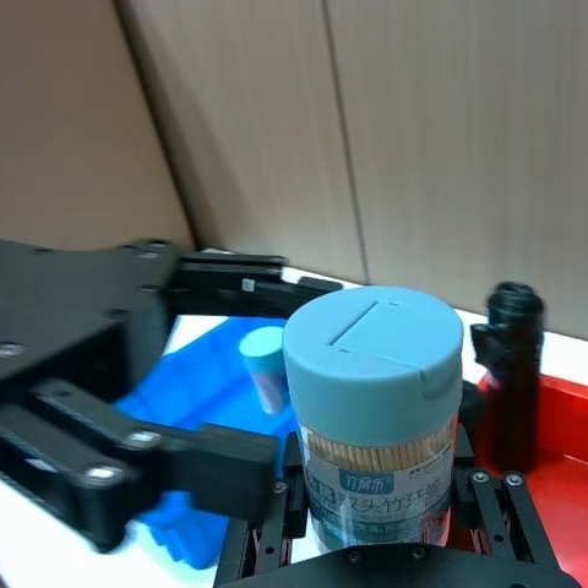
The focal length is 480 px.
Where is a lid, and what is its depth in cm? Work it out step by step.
Location: (374, 370)
Opposite edges: (287, 366), (461, 366)
Size in pixels = 461 - 287 = 174 px
Actual size ≈ 4.1 cm
Distance = focal length · actual size / size in pixels = 480 · 4.1 / 174 = 11.3 cm
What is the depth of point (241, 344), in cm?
46.1
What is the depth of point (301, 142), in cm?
65.7
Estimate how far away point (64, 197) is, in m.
0.726
